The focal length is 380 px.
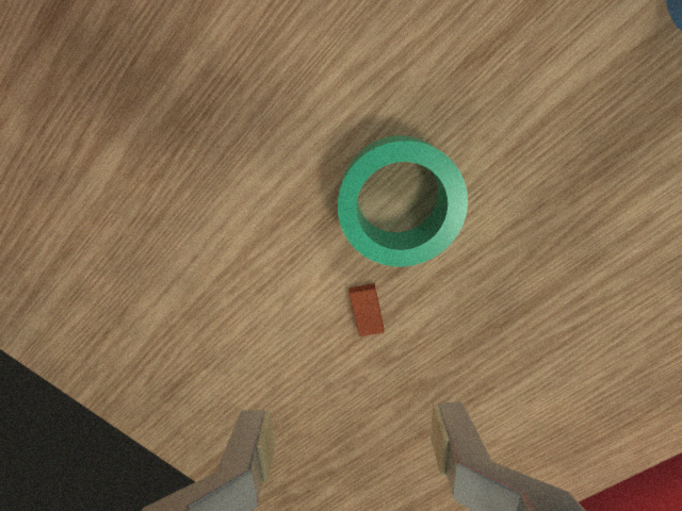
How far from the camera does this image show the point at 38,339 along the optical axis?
1.482 ft

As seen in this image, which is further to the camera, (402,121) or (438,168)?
(402,121)

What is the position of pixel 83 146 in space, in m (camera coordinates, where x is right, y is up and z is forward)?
(-0.245, 0.104, 0.361)

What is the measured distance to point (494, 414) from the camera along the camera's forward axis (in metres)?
0.456

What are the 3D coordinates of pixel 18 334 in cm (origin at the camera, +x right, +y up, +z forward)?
(-38.4, -9.5, 45.1)

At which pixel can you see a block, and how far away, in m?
(367,310), 0.396 m

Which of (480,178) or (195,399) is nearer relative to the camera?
(480,178)

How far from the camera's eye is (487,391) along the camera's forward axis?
44.3 centimetres

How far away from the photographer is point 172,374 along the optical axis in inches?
18.13

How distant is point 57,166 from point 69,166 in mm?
13

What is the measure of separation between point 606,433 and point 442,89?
0.448 meters

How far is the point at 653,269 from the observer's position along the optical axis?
0.375m

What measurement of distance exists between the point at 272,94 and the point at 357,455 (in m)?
0.442

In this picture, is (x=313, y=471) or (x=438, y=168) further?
(x=313, y=471)

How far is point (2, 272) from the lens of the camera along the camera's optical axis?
419 mm

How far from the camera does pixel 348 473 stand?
0.508 metres

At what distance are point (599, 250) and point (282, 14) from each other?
1.190 feet

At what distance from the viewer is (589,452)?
18.52 inches
